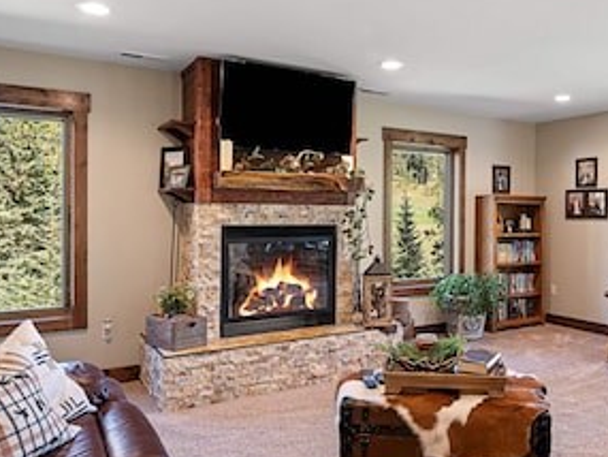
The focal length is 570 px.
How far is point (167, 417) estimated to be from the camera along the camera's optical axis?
376 centimetres

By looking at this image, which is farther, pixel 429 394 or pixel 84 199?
pixel 84 199

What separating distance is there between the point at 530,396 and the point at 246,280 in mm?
2691

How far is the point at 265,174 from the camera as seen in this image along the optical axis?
4299 millimetres

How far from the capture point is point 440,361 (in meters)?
2.30

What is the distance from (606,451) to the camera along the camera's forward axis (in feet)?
9.18

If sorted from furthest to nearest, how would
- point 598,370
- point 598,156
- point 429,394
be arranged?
point 598,156 > point 598,370 > point 429,394

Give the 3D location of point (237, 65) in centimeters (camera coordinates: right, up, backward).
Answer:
(-42, 117, -421)

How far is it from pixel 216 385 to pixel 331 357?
2.89ft

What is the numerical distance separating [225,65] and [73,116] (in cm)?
114

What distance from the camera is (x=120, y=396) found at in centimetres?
280

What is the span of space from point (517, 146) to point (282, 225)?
3269 millimetres

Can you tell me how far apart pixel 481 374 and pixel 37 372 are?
167cm

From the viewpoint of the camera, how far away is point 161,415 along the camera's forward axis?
381cm

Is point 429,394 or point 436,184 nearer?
point 429,394

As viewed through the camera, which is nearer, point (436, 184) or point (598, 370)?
point (598, 370)

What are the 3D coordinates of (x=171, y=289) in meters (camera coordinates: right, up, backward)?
(-0.87, -0.43, -4.29)

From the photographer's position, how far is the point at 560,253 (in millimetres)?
5999

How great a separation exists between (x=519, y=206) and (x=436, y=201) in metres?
1.06

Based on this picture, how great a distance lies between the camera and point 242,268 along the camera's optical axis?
4.45 meters

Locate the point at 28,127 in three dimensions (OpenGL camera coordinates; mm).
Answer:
(-1836, 710, -4406)

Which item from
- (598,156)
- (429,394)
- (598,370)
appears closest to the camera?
(429,394)

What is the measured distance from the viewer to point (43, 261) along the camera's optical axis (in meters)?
4.47
